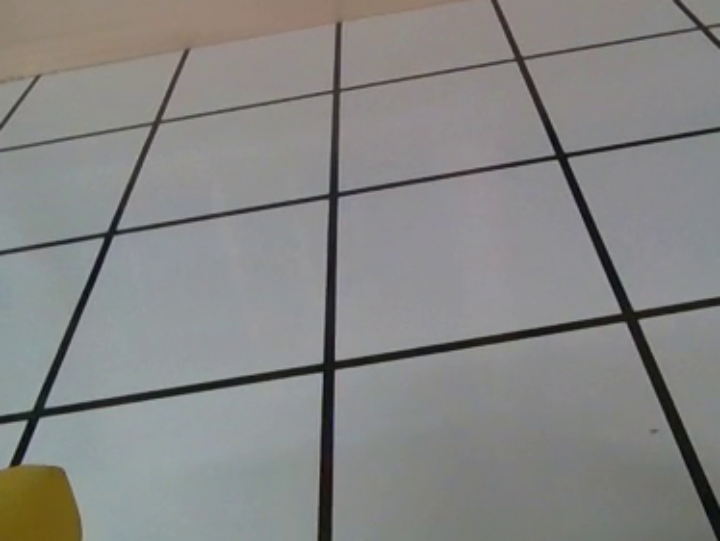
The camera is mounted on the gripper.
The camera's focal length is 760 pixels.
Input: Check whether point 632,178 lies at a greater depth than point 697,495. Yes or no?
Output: yes
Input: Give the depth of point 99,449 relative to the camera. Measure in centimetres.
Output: 25 centimeters or so.
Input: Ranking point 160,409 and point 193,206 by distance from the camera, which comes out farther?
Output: That's point 193,206.
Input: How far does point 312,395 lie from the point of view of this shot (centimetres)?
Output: Close to 25 centimeters.
